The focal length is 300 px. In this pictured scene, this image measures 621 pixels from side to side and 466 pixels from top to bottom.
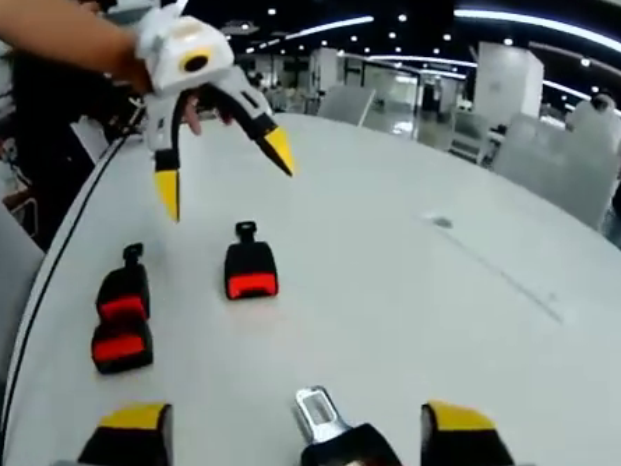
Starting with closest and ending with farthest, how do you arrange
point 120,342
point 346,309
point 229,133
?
point 120,342 < point 346,309 < point 229,133

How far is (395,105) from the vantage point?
548.4 centimetres

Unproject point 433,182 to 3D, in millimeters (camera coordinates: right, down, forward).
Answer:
(286, -126, 643)

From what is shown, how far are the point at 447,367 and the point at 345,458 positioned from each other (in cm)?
12.7

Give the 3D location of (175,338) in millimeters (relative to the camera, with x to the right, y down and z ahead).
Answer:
(-113, 86, 216)

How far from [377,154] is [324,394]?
2.487 feet

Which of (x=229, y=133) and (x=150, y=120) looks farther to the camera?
(x=229, y=133)

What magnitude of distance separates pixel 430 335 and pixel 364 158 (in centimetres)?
60.8

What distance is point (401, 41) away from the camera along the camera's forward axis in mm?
5243

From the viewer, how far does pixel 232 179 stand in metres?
0.575

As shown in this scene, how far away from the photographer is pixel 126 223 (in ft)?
1.317

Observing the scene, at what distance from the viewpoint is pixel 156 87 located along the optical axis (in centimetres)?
21.3

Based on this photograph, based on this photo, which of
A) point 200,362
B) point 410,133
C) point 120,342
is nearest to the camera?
point 120,342

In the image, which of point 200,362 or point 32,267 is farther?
point 32,267

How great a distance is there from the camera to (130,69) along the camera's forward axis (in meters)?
0.224

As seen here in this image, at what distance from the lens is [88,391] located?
0.507 ft

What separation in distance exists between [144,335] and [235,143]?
814mm

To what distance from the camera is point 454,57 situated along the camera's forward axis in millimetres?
4686

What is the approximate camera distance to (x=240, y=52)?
587.0cm

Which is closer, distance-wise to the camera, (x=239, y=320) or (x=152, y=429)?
(x=152, y=429)

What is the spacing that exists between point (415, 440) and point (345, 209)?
35.0 centimetres

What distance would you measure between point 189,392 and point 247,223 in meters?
0.250

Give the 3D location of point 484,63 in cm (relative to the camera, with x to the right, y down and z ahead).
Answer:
(284.4, -286.7, 358.8)
